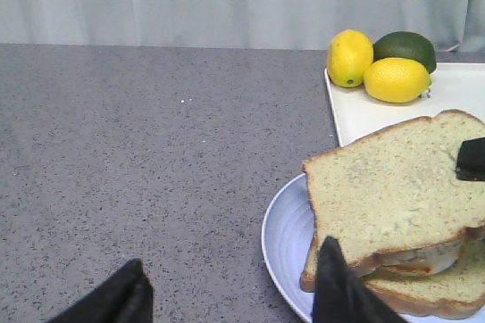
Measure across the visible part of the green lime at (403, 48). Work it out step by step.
Real span ≈ 7.8 cm
Edges: (375, 42), (435, 55)
Span in pixels = √((435 − 375)² + (55 − 42)²) = 61 px
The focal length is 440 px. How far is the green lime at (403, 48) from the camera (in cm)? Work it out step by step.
Distance from the camera = focal length × real span / span in pixels = 440 × 7.8 / 61 = 56.3 cm
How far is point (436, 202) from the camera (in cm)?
30.1
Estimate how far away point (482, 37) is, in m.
0.688
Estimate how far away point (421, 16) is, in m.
0.676
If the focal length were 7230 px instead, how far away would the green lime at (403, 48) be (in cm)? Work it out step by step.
Distance from the camera = focal length × real span / span in pixels = 7230 × 7.8 / 61 = 924.5 cm
